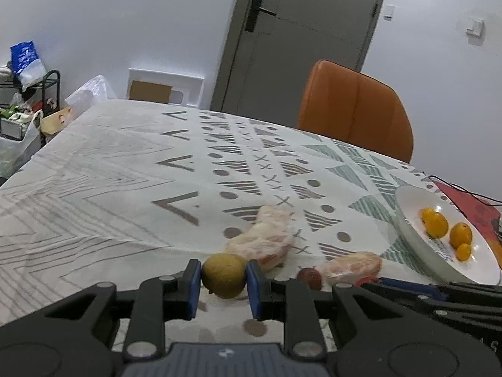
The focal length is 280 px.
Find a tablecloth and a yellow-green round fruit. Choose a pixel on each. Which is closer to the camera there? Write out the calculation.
Tablecloth: at (106, 188), depth ≈ 25.3 cm
Yellow-green round fruit: at (224, 280), depth ≈ 13.4 cm
Comparison: 13.4 < 25.3
Closer to the camera: yellow-green round fruit
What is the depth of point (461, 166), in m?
0.830
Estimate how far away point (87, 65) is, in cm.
142.5
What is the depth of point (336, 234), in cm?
28.5
